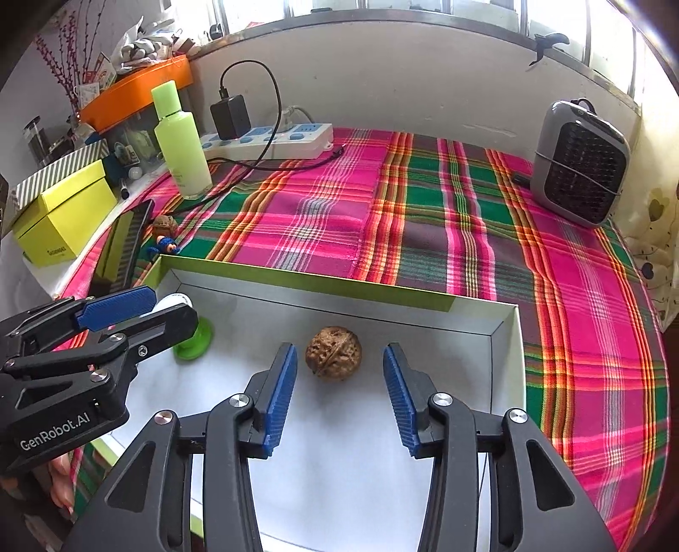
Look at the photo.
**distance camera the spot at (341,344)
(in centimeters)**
Close to 12.7cm.

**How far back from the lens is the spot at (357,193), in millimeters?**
Its depth is about 244mm.

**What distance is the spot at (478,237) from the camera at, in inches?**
It's 7.7in away.

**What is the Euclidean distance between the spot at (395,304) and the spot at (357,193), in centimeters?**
About 14.5cm apart.

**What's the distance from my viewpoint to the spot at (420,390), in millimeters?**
It's 83mm away.

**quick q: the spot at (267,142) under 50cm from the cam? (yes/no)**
Yes.

